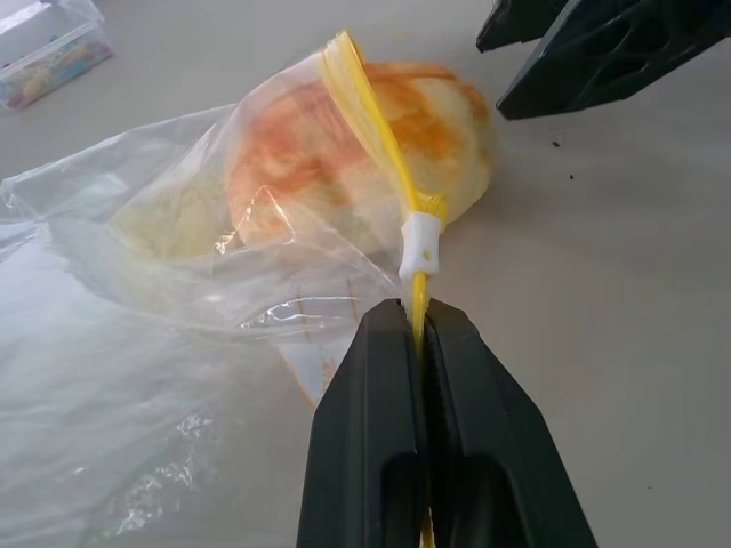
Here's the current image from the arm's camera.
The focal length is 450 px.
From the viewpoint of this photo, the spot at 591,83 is 118 mm away.
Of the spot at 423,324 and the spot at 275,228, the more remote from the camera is the spot at 275,228.
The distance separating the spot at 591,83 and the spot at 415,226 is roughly 71 mm.
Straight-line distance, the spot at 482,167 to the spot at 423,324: 89 mm.
